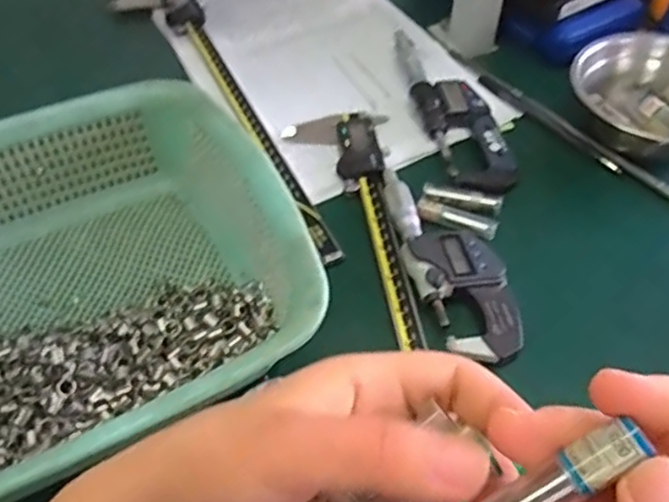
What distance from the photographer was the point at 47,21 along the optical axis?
95.4 cm

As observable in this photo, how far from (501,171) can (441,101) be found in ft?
0.260

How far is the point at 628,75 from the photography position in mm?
519

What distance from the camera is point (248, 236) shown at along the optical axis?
1.321 feet

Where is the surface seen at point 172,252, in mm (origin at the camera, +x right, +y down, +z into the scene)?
(-109, 1, 442)

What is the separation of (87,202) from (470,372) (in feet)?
1.067

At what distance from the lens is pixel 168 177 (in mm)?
461

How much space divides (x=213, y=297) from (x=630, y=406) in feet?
0.930

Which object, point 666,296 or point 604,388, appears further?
point 666,296

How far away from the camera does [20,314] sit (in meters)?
0.404

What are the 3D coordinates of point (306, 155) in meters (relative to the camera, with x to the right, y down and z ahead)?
(-0.022, -0.073, 0.505)

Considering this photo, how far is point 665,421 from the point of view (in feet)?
0.552

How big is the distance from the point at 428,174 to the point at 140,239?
21.9 cm

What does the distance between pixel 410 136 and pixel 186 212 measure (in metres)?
0.187

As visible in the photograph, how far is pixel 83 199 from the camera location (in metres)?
0.449

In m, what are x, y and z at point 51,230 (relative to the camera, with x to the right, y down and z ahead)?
(-0.191, -0.014, 0.441)

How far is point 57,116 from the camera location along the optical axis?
40.3cm

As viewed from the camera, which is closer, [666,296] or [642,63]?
[666,296]

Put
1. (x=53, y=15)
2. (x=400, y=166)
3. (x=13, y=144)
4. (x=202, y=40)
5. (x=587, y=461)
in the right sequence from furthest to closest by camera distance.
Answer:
(x=53, y=15), (x=202, y=40), (x=400, y=166), (x=13, y=144), (x=587, y=461)

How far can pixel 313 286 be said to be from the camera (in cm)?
34.4

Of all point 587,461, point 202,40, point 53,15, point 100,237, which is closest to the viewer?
point 587,461

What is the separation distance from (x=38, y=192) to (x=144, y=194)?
6.8cm
